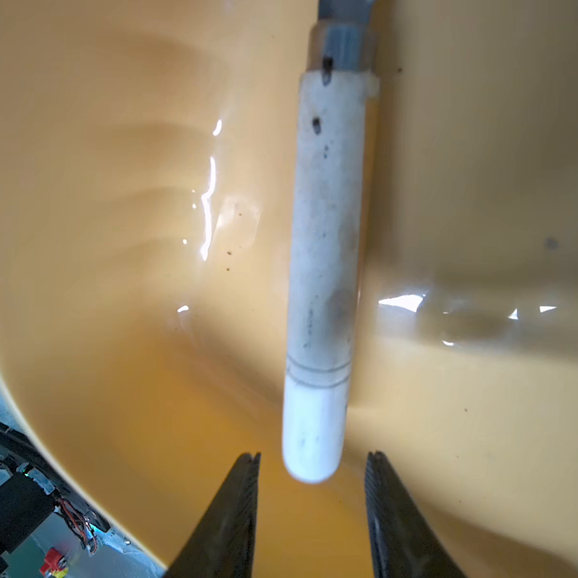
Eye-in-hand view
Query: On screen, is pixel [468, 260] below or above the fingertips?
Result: Above
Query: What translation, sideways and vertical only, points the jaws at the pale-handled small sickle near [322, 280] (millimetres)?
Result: 4 mm to the right, then 49 mm up
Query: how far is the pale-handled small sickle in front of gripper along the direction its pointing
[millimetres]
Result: Approx. 18 mm
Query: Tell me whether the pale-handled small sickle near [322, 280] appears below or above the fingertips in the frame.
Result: Above
